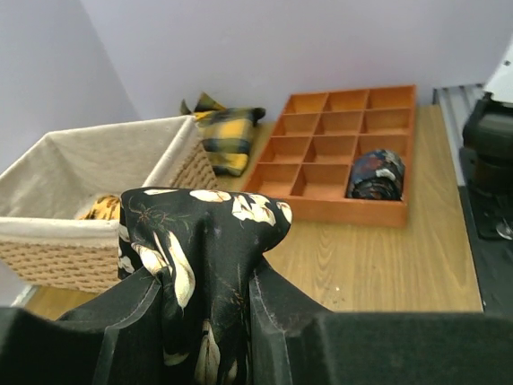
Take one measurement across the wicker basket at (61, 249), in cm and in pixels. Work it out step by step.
True span ≈ 41.7 cm
Edges: (12, 269), (184, 116)
Span in pixels = √((184 - 12)² + (269 - 116)²) = 230 px
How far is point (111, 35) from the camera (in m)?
0.86
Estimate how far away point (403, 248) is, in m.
0.49
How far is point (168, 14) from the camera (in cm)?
78.1
